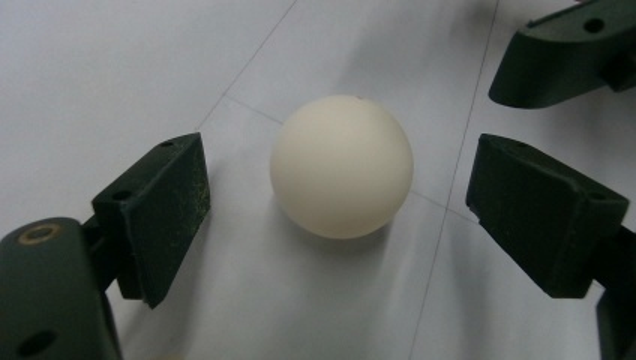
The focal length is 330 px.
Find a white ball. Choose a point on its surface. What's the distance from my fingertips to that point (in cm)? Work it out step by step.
Where the fingertips would meet: at (332, 166), depth ≈ 10.8 cm
White ball: at (341, 164), depth ≈ 7.5 cm
Forward = object depth − fingertip depth = 7.5 − 10.8 = -3.3 cm
Right of the fingertips ≈ 0.1 cm
Down from the fingertips ≈ 0.1 cm
Total distance = √(forward² + right² + down²) = √((-3.3)² + 0.1² + 0.1²) = 3.3 cm
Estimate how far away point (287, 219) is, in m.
0.106
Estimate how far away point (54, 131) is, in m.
0.100
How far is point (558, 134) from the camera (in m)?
0.153
